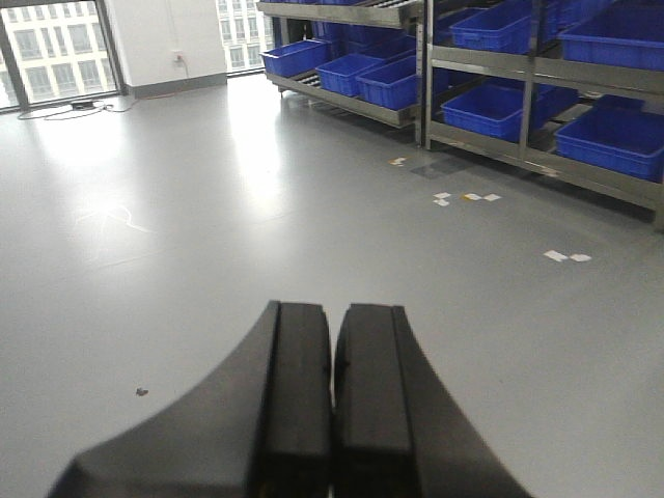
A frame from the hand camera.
the point at (175,22) depth estimate	4.38 m
measured depth of the point at (101,154)	3.17 m
range to the point at (565,151)	2.09 m
